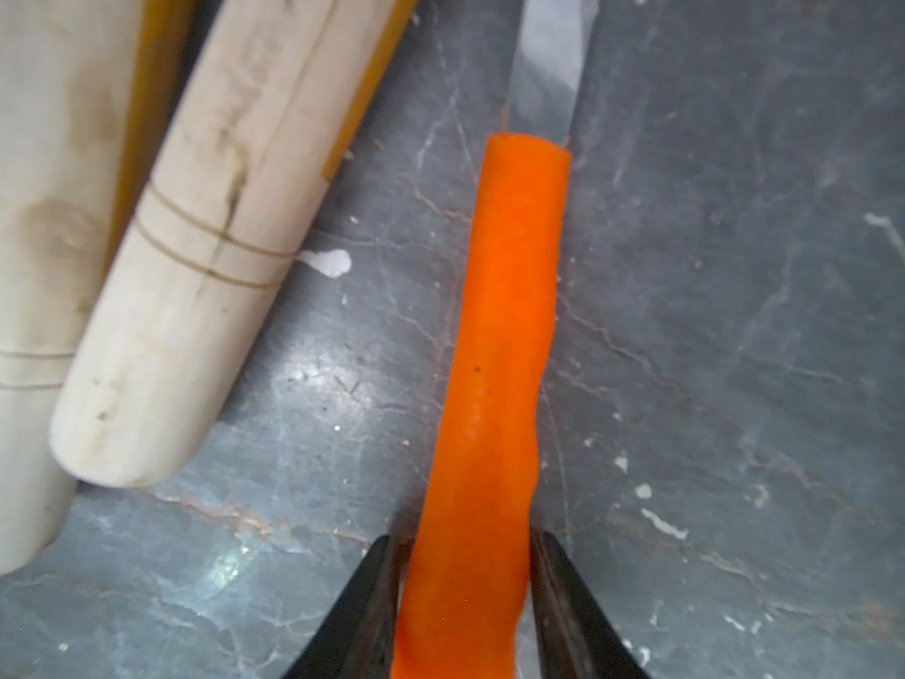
fingertip offset to the orange-handled sickle located at (x=447, y=637): Left by 0.2 inches, then down by 0.0 inches, then back by 0.7 inches.
